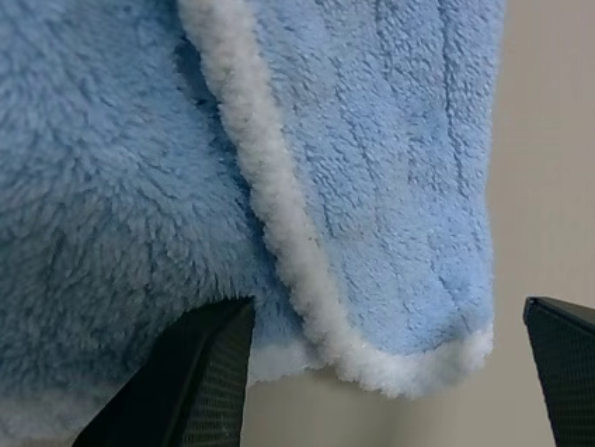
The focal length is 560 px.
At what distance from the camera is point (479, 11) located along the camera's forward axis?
0.361ft

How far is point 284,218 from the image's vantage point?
91 millimetres

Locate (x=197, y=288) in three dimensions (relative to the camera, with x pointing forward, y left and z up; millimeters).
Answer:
(86, 15, -10)

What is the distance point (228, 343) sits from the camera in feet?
0.257

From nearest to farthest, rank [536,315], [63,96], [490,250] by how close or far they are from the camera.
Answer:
1. [63,96]
2. [536,315]
3. [490,250]

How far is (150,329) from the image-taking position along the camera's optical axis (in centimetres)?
8.3

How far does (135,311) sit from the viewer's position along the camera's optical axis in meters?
0.080

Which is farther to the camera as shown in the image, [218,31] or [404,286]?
[404,286]

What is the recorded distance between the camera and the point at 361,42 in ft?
0.321

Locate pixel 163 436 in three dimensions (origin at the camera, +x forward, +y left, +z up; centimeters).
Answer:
(6.0, 1.5, -2.3)

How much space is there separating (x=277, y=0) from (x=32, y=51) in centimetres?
3.4

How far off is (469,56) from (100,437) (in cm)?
9.6

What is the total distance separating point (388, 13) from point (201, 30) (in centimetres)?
3.9

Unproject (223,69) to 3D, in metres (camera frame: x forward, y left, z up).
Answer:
(0.079, 0.010, 0.021)

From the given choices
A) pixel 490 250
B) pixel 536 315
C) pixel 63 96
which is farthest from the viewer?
pixel 490 250

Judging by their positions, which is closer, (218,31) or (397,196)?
(218,31)

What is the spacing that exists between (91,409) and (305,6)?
6.7 centimetres

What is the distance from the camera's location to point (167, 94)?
0.077m

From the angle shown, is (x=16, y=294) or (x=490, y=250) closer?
(x=16, y=294)

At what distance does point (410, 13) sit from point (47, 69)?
64 millimetres

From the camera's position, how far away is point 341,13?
9.3 centimetres

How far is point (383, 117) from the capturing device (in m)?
0.105

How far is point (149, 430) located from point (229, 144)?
0.043 meters
